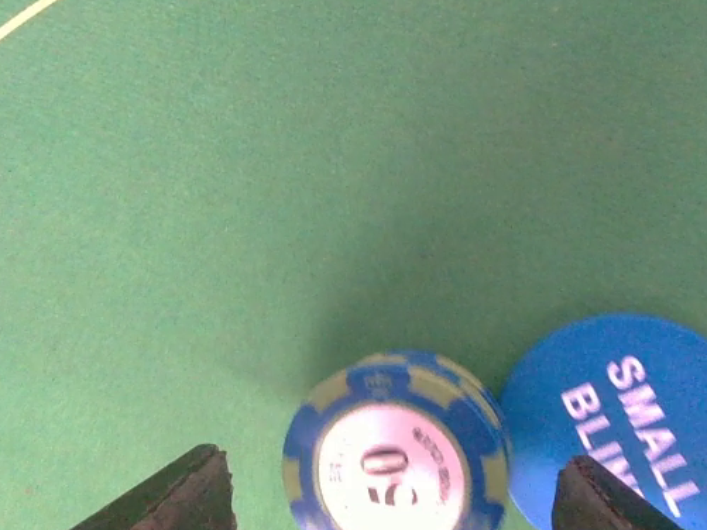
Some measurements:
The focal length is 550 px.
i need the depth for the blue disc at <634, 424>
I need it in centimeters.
9.8 centimeters
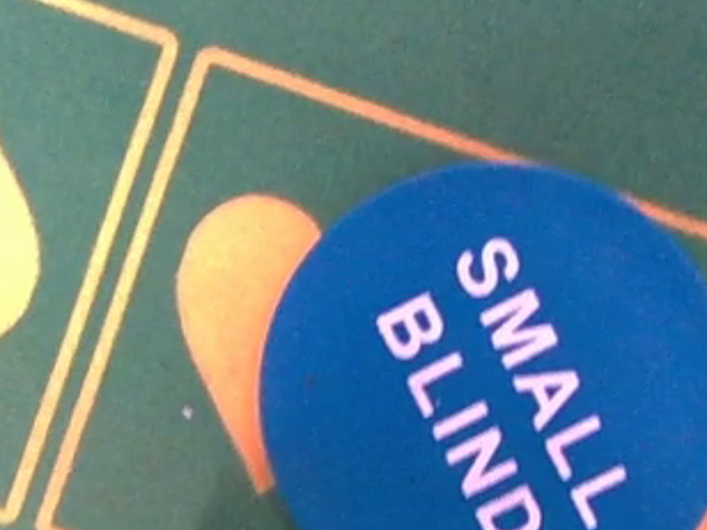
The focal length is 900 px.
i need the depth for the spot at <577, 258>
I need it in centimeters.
8.9 centimeters
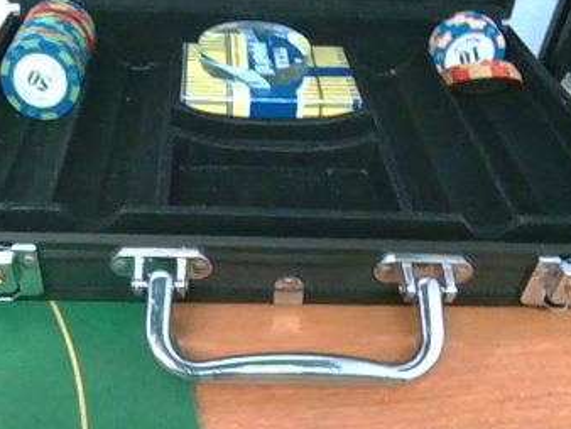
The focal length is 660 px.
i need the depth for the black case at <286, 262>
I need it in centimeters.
24.0 centimeters
